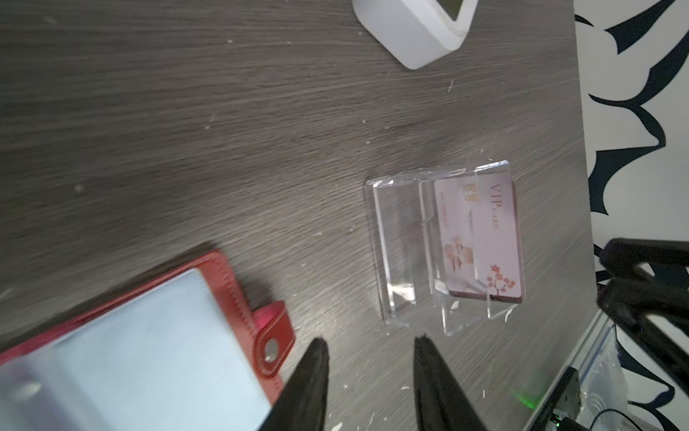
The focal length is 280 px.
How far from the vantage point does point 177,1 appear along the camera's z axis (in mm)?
136

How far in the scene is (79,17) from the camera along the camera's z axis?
4.70 inches

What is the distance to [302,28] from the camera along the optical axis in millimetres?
170

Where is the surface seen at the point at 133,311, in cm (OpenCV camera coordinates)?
(-9.4, 4.0, 13.3)

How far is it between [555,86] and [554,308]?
297 millimetres

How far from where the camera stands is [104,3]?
0.404 ft

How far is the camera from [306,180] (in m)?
0.177

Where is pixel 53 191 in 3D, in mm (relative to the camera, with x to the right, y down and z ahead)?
(-116, -10, 119)

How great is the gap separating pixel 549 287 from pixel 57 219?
48.5 centimetres

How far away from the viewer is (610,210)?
482mm

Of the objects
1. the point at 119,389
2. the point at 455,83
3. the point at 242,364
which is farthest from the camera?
the point at 455,83

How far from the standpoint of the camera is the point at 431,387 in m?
0.074

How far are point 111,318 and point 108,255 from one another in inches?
0.99

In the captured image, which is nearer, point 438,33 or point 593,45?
point 438,33

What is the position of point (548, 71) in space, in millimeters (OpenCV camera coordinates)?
(283, -187, 360)

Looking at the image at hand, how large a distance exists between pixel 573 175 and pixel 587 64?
7.43 inches

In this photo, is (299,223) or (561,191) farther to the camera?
(561,191)

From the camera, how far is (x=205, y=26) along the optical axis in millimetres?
143

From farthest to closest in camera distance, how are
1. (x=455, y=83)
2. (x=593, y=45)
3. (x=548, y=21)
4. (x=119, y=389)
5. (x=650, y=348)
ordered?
(x=593, y=45), (x=548, y=21), (x=455, y=83), (x=119, y=389), (x=650, y=348)

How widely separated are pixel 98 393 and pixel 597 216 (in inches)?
27.39

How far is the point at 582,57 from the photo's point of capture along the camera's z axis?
439 mm

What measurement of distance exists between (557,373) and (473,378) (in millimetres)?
220
